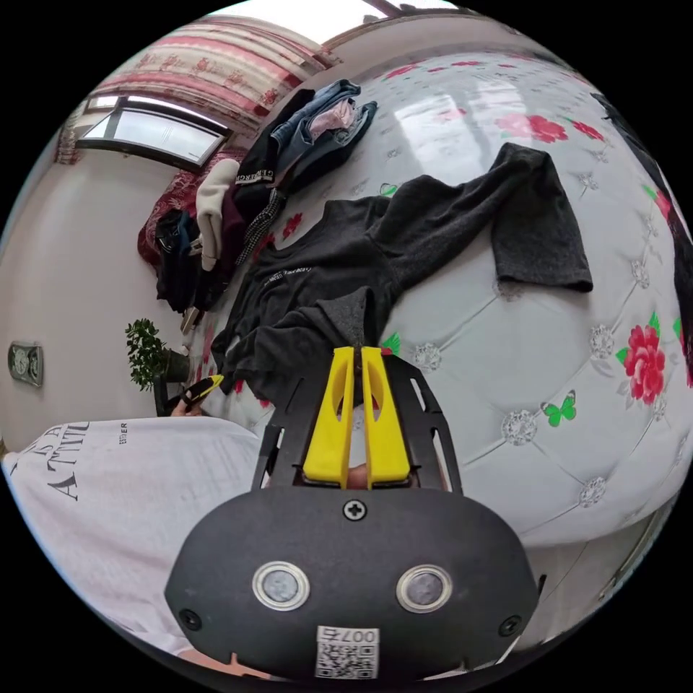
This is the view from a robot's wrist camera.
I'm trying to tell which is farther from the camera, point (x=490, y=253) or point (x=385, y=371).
Point (x=490, y=253)
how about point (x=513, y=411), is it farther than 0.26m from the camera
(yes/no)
No
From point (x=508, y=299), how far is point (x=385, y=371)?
0.159m
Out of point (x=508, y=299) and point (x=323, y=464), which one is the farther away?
Point (x=508, y=299)
